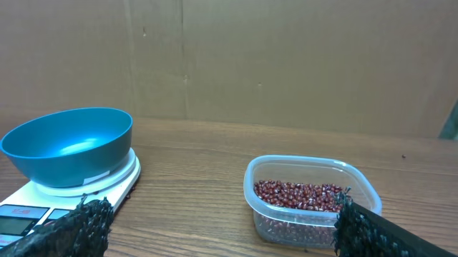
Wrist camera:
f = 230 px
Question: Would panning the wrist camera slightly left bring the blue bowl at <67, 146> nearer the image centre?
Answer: yes

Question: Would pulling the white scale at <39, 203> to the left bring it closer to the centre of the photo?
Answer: no

